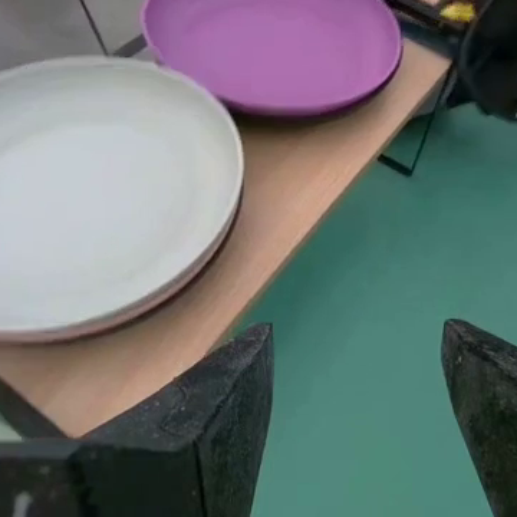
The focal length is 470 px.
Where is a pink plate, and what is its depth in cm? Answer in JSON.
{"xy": [289, 58], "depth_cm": 35.5}
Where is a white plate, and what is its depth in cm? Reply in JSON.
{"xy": [50, 198], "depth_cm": 27.5}
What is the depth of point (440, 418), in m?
0.391
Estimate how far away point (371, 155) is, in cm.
34.3
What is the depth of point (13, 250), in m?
0.255
